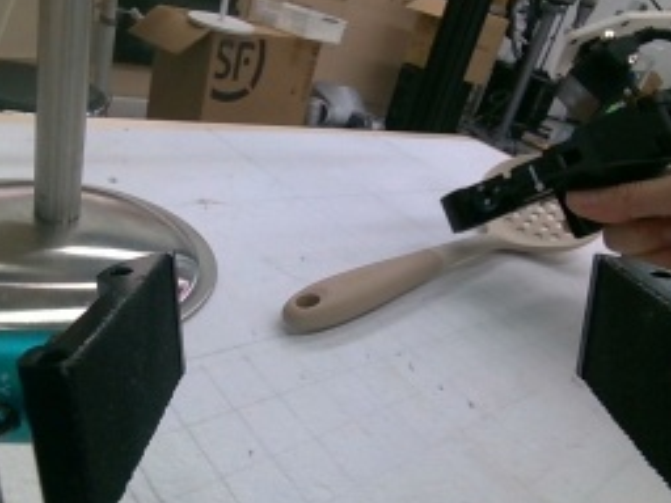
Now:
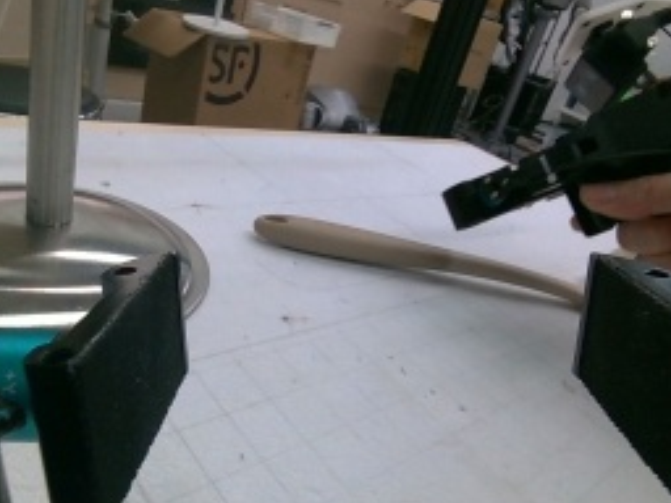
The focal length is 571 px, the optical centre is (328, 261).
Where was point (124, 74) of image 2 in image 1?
[130, 71]
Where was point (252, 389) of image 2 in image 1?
[261, 384]
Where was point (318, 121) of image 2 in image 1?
[323, 118]
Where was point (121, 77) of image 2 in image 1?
[127, 74]
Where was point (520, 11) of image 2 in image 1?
[526, 6]
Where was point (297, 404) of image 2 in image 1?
[305, 400]
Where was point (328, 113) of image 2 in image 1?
[334, 110]
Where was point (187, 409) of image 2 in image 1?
[195, 405]
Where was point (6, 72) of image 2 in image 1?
[14, 69]
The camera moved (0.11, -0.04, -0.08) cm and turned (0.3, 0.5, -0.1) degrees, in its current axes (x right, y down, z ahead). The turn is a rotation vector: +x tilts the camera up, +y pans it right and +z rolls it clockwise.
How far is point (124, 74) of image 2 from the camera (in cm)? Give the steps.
Match in image 1: (130, 71)
Lens distortion: small
Without the rotation = (130, 71) rotated by (-0.3, -0.5, 0.1) degrees = (125, 73)
Parallax in x = 125 - 124 = 1 px, too small to triangulate
Depth ≈ 238.7 cm
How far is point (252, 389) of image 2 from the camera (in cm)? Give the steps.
Match in image 1: (261, 384)
Lens distortion: small
Without the rotation = (261, 384) rotated by (-0.3, -0.5, 0.1) degrees = (256, 387)
Parallax in x = 256 - 252 = 4 px, too small to triangulate
Depth ≈ 22.1 cm
